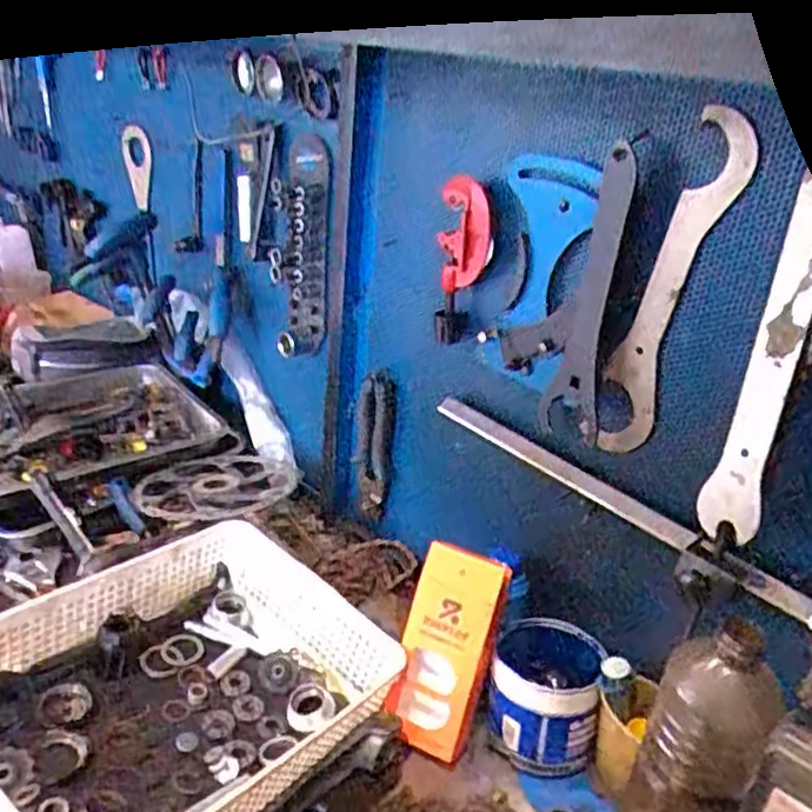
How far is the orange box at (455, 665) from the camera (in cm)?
68.4
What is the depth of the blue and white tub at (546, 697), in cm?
68.1
